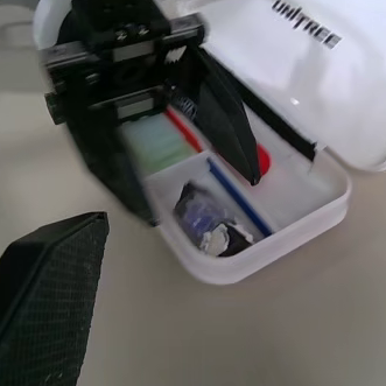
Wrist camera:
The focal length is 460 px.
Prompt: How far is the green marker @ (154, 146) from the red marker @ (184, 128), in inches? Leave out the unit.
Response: 0.7

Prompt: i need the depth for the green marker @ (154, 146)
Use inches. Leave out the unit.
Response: 9.2

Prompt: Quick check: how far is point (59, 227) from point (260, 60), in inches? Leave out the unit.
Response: 8.1

